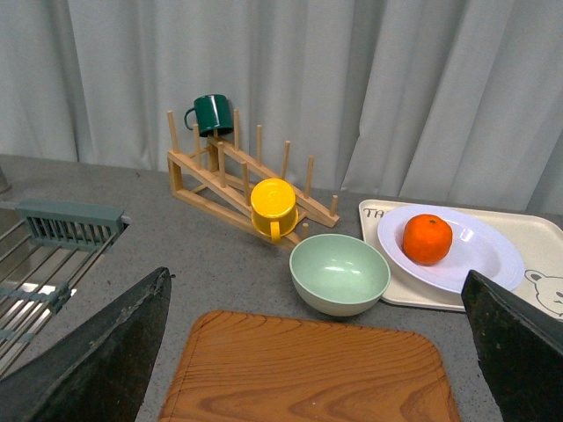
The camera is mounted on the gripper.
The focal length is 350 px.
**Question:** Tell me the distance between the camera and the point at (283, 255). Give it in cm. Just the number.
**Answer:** 57.5

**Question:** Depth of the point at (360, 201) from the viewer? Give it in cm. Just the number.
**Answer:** 74.0

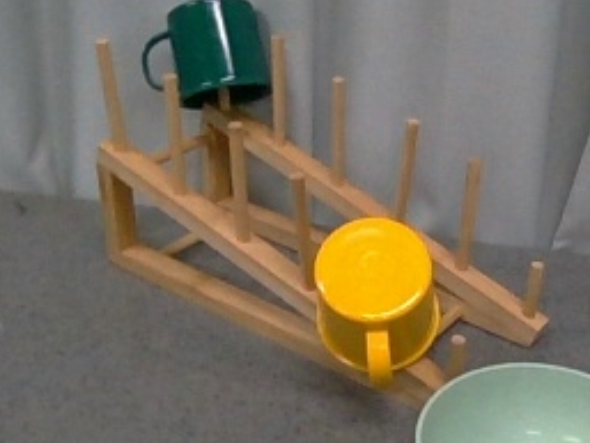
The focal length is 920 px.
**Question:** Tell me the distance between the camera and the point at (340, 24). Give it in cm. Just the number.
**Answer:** 72.2

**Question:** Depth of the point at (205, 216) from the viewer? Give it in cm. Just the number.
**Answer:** 64.0

